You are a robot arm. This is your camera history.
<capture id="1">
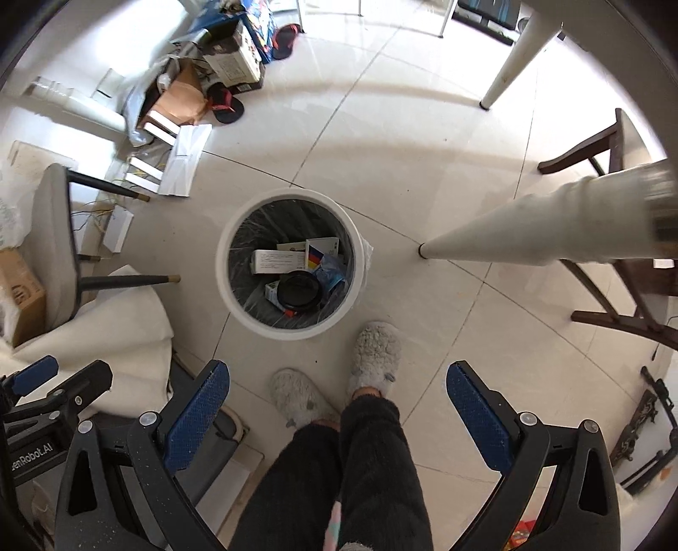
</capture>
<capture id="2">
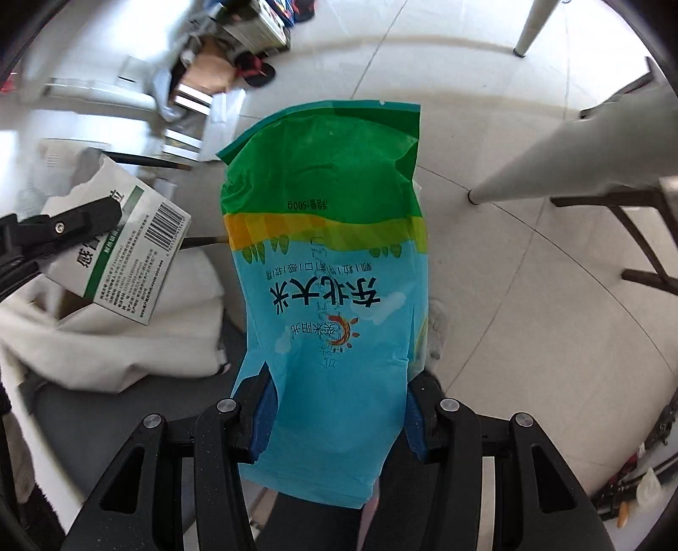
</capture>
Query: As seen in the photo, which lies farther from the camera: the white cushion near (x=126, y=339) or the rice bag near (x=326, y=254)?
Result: It's the white cushion.
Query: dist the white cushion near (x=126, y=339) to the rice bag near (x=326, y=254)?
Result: approx 56.5 centimeters
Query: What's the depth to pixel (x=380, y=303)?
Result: Looks like 9.6 centimeters.
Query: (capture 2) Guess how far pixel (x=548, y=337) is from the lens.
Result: Approximately 56.5 centimeters.
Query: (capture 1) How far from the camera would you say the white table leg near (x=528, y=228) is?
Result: About 19.7 centimeters.
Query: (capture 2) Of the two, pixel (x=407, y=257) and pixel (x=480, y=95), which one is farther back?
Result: Pixel (x=480, y=95) sits farther back.
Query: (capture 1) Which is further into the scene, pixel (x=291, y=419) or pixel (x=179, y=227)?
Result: That would be pixel (x=179, y=227).
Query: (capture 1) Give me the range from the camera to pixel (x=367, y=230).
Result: I'd say 66.1 centimeters.
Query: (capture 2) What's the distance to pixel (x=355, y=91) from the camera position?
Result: About 57.9 centimeters from the camera.
